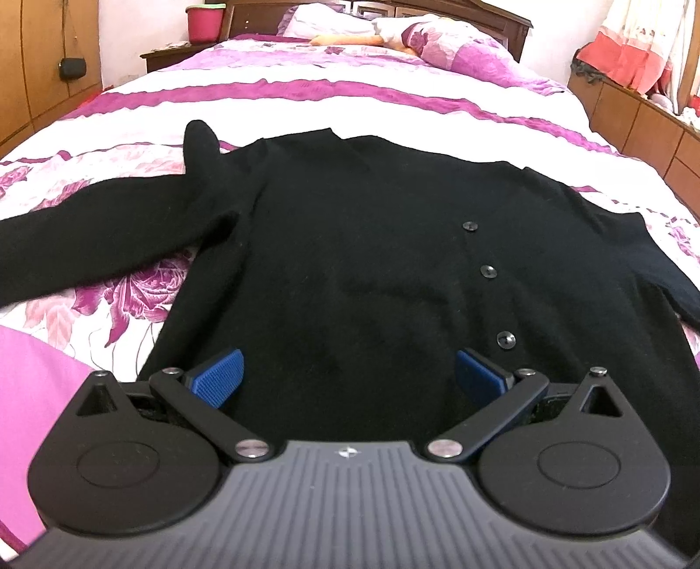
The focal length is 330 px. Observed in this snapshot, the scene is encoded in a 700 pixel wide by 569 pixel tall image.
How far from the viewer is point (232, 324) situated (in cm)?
16.5

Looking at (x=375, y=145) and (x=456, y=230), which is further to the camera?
(x=375, y=145)

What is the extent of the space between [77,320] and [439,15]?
7.504 feet

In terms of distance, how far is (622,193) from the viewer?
398 millimetres

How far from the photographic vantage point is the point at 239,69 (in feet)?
2.362

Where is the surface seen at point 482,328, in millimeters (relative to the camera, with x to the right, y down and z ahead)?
(78, 32, 180)

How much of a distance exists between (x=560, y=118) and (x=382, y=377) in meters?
0.934

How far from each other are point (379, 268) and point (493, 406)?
136 millimetres

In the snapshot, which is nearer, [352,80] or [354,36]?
[352,80]

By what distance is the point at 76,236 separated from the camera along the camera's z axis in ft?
0.587

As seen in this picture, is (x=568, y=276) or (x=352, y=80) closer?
(x=568, y=276)

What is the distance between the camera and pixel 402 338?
0.561 feet

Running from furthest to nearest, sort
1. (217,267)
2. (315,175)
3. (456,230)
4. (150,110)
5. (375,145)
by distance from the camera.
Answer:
(150,110) > (375,145) > (315,175) > (456,230) > (217,267)

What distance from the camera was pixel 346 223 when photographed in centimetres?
23.2

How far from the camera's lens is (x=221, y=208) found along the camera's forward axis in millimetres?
186

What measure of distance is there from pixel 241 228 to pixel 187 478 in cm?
15.6

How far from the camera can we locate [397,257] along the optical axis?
8.41 inches

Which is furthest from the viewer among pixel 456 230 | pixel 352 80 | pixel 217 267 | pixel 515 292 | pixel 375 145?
pixel 352 80

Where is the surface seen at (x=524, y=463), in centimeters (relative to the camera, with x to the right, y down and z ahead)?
(3.4, 3.7, 4.9)

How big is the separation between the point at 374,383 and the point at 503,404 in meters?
0.085

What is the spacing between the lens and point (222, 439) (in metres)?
0.062

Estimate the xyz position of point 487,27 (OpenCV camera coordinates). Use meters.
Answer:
(0.905, -1.624, 1.545)

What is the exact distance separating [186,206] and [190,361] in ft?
0.359
